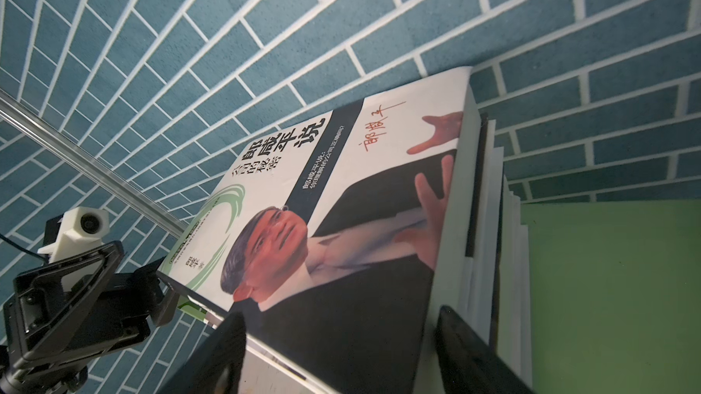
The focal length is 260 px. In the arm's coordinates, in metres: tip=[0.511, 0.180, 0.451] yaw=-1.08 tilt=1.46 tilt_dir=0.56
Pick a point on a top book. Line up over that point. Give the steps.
Top book: at (310, 244)
Going straight down, the gripper lands at: (346, 334)
Offset right in the picture ≈ -0.021 m
Offset up in the picture ≈ 0.051 m
Picture right, in the arm's axes = (cos(yaw), sin(yaw)) = (cos(-1.08), sin(-1.08)) = (0.471, -0.882)
Picture up, in the arm's axes = (-sin(yaw), cos(yaw)) = (0.882, 0.471)
Move = offset right × picture right + offset up × picture up = -0.021 × (0.471, -0.882) + 0.051 × (0.882, 0.471) = (0.035, 0.043) m
New position = tip + move = (0.511, 0.180) + (0.035, 0.043) = (0.546, 0.223) m
Length of the move = √(0.035² + 0.043²) = 0.055 m
Lined up to begin with (within 0.02 m)? 0.055 ≥ 0.02, so no
